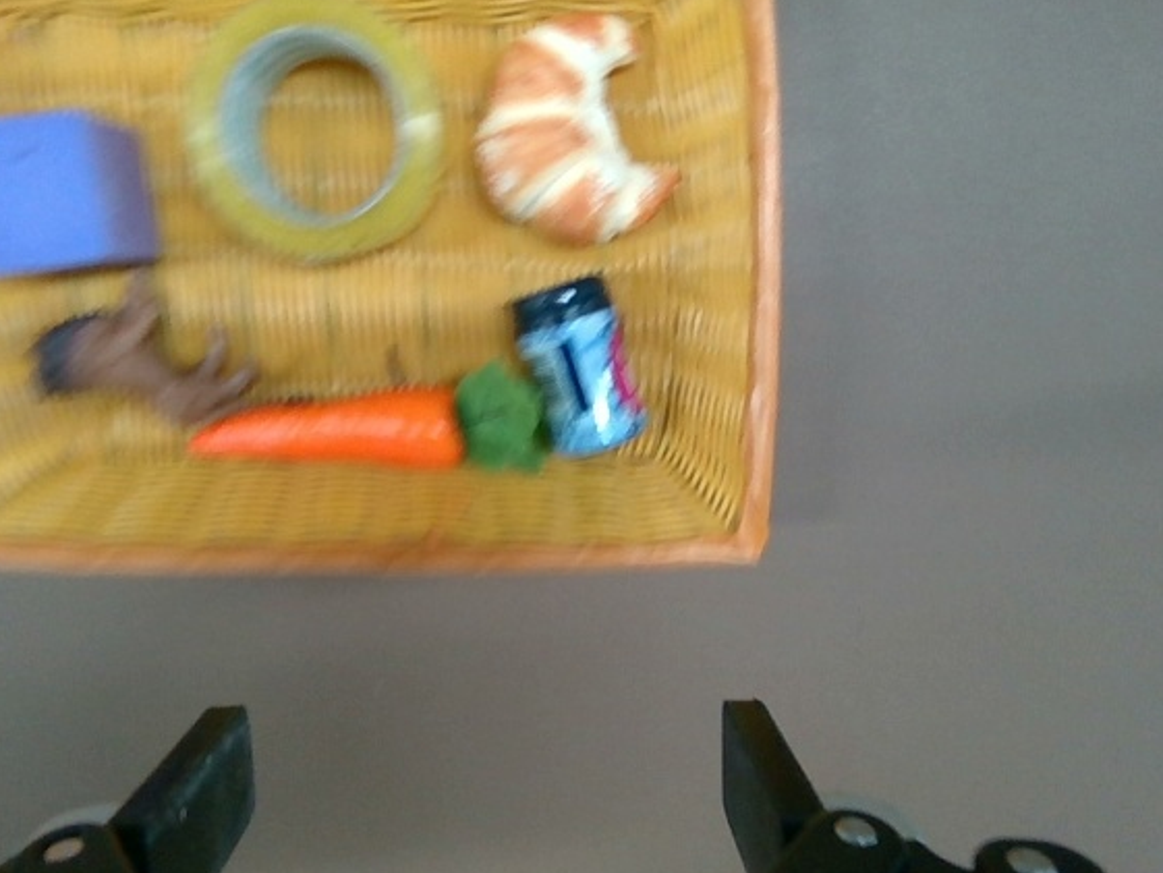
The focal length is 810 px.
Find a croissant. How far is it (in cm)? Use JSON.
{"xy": [558, 169], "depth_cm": 35.2}
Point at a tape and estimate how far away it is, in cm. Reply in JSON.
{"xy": [291, 30], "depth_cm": 34.0}
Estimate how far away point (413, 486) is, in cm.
40.6
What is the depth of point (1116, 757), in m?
0.46
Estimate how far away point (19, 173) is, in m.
0.34
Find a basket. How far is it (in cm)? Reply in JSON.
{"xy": [1, 15], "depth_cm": 37.3}
